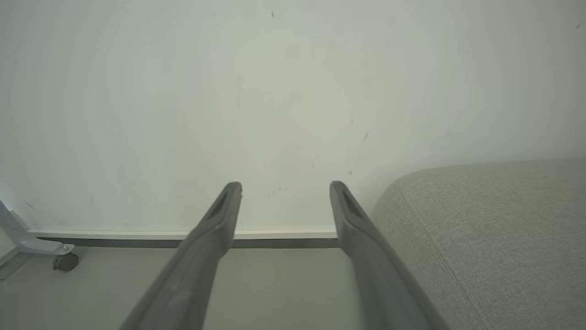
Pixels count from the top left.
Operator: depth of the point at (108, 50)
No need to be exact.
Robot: 0.43m
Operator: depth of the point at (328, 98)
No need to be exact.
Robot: 0.45m
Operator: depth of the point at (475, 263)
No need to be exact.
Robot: 0.21m
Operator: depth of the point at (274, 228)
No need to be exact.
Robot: 0.63m
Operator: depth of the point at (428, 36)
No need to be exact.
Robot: 0.38m
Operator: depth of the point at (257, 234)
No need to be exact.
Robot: 0.64m
